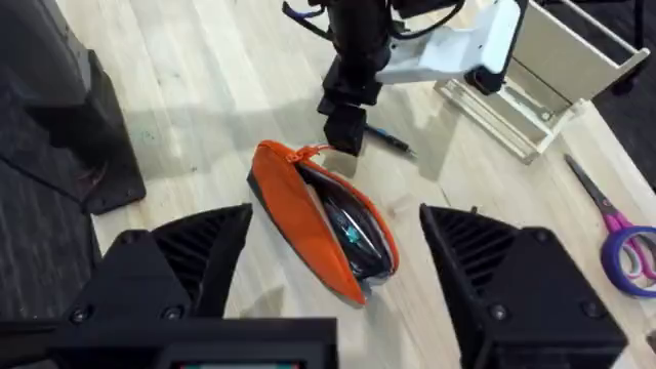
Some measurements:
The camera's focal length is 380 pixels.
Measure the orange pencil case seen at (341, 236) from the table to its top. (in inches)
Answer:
Approximately 3.8 in.
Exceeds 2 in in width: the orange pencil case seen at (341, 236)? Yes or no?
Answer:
Yes.
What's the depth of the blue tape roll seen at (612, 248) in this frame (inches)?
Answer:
Approximately 20.4 in.
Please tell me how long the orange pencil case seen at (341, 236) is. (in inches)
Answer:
Approximately 8.6 in.
